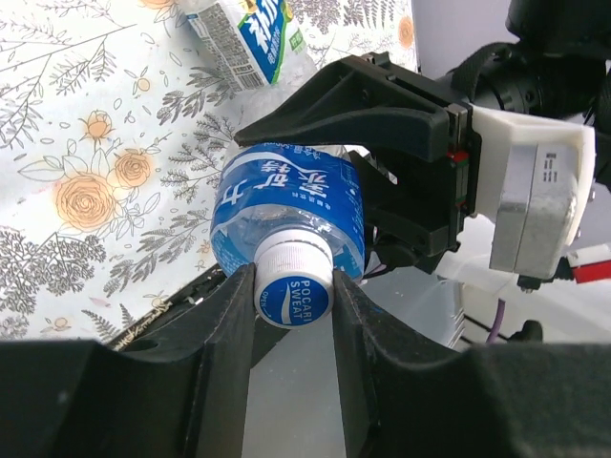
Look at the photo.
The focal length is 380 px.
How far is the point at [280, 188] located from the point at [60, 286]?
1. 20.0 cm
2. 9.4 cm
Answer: 1
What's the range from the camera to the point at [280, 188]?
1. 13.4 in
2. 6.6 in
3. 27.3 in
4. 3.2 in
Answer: 2
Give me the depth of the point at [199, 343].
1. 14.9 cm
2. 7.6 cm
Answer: 2
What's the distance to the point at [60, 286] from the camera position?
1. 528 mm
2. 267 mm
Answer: 2
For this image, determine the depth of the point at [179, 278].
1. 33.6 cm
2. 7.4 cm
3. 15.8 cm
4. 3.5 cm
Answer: 1
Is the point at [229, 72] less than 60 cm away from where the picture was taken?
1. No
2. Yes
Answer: 2
